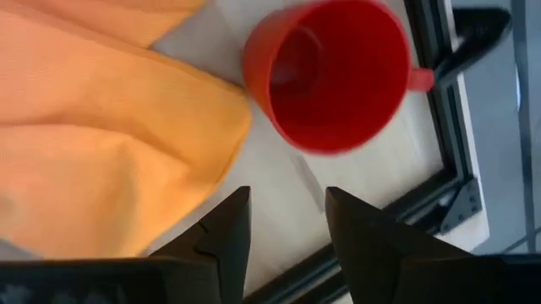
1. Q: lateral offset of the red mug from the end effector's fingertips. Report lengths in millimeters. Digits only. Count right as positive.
37
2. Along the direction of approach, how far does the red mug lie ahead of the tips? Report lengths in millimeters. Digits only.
134
